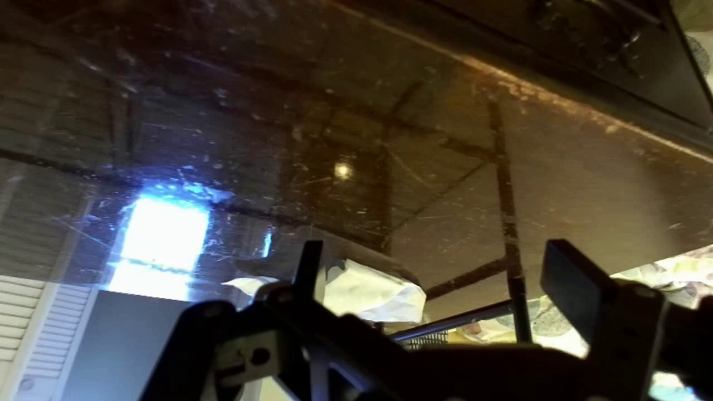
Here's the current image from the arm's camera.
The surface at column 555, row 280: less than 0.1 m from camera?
no
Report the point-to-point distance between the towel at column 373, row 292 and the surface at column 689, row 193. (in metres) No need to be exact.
0.26
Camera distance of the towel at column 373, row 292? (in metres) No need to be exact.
0.40
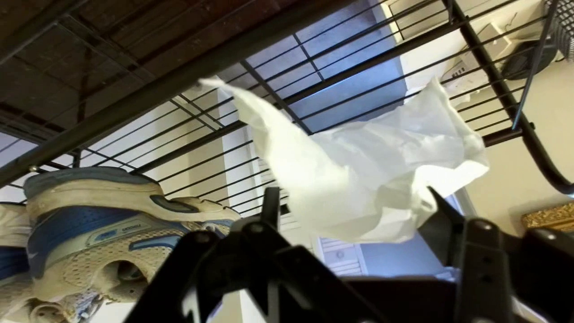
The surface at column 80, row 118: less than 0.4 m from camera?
no
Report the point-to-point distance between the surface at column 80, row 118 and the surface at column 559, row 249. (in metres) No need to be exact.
0.82
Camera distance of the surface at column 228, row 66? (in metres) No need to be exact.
0.20
